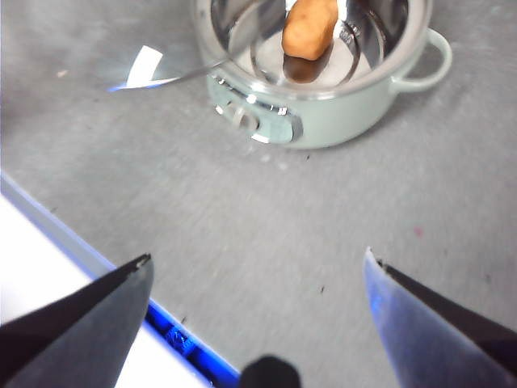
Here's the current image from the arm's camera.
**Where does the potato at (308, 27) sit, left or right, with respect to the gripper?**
right

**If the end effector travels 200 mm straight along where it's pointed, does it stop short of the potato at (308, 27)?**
yes

